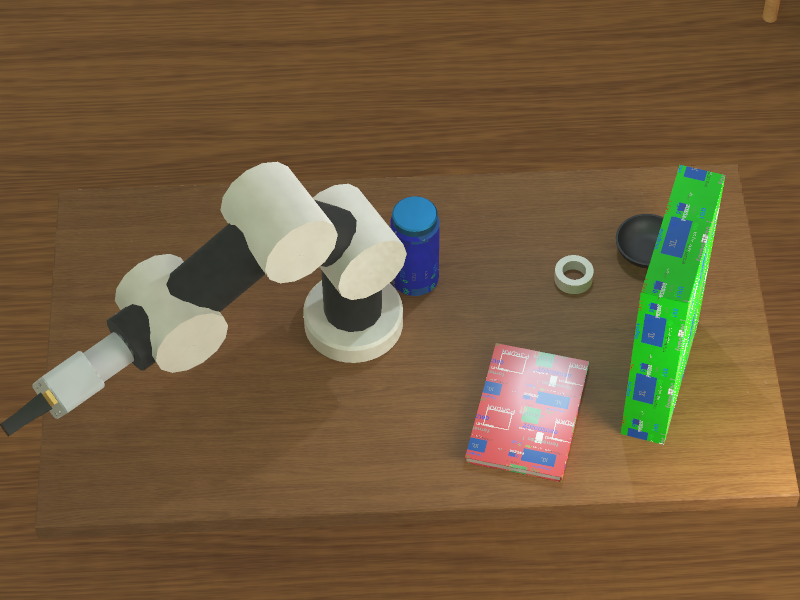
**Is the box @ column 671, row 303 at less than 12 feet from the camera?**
yes

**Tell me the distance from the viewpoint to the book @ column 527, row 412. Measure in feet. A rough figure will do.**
9 feet

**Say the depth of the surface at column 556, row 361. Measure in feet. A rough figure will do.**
9 feet

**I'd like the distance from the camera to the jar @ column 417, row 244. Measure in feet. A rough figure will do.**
9 feet

